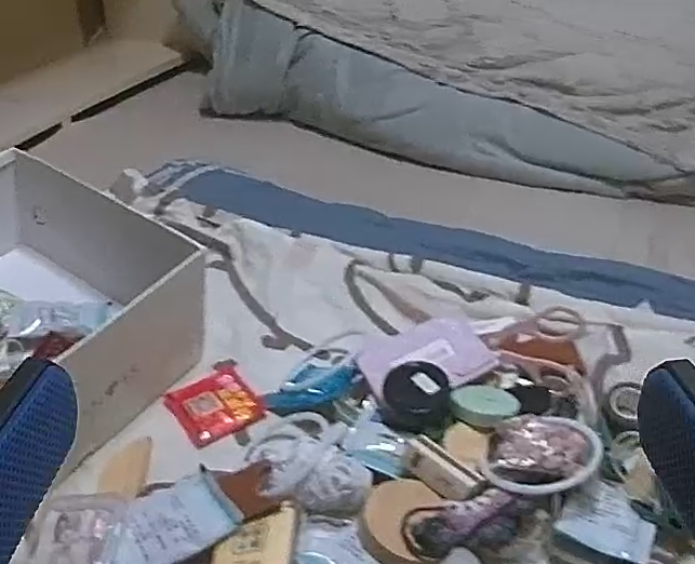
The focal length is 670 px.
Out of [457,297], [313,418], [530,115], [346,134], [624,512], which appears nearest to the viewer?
[624,512]

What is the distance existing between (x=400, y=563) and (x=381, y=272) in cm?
32.1

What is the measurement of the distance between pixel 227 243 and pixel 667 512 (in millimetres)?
478

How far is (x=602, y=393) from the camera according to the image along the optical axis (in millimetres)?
509

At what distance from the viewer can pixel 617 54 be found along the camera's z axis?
81.2 centimetres

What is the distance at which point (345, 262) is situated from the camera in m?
0.663

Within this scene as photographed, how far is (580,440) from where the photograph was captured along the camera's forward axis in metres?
0.427

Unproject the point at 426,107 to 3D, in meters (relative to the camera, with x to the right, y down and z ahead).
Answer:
(0.108, -0.236, 0.883)

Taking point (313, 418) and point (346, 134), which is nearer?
point (313, 418)

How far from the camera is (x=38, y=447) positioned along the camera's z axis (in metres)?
0.099

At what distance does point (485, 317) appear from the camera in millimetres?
590

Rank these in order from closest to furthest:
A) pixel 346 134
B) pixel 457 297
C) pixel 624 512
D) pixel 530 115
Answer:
pixel 624 512, pixel 457 297, pixel 530 115, pixel 346 134

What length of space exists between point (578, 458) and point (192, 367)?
1.072 ft

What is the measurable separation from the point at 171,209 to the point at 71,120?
1.177 feet

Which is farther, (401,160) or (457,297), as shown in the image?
(401,160)

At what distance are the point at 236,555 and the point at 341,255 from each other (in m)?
0.353

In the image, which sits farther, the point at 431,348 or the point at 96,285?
the point at 96,285

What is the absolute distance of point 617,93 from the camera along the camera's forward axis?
801mm

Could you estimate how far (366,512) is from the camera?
1.305 feet

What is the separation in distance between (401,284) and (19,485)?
54.7 centimetres

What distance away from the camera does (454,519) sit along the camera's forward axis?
0.381m

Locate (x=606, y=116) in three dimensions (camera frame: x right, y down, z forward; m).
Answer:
(0.341, -0.209, 0.810)

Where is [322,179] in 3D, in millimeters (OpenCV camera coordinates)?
(-32, -131, 851)
